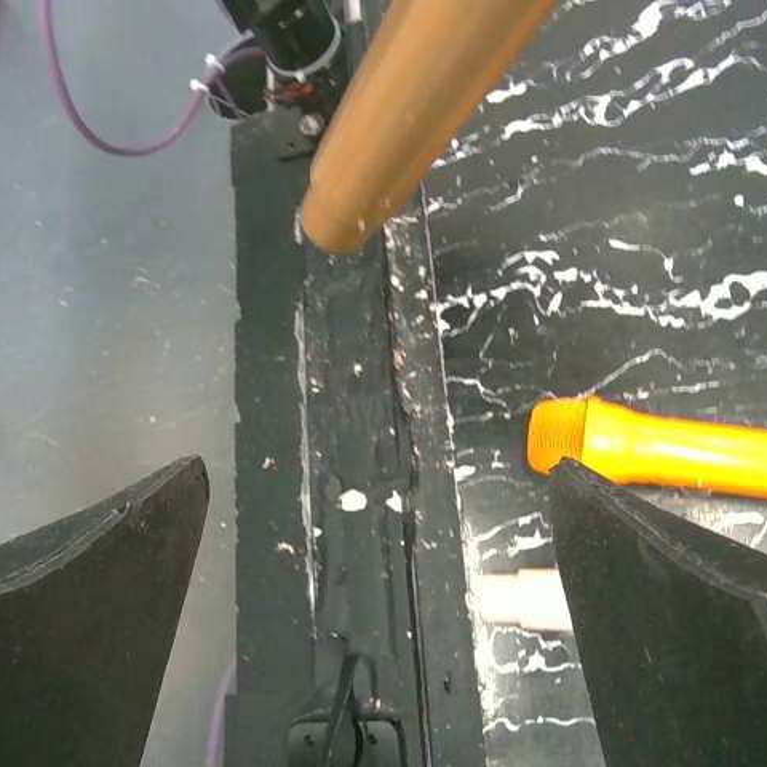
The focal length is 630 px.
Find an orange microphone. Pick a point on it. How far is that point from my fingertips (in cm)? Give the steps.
Where the fingertips would meet: pixel (374, 473), depth: about 14.9 cm
Orange microphone: pixel (627, 446), depth: about 32.2 cm
Forward = object depth - fingertip depth = 32.2 - 14.9 = 17.3 cm
Right of the fingertips: about 12.8 cm
Down from the fingertips: about 0.9 cm
Straight-line distance = sqrt(forward^2 + right^2 + down^2) = sqrt(17.3^2 + 12.8^2 + 0.9^2) = 21.5 cm
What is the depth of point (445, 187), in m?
0.45
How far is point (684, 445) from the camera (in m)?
0.32
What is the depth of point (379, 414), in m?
0.42
